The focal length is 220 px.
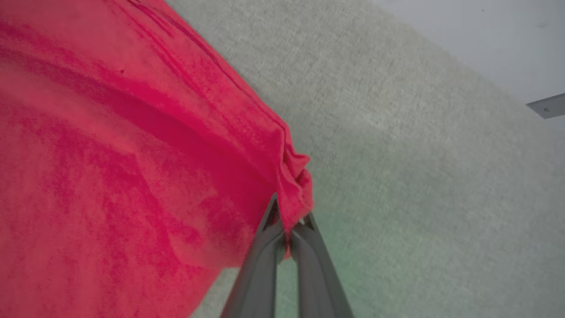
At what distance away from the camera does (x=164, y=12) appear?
12.5 centimetres

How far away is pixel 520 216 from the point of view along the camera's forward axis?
0.14 metres
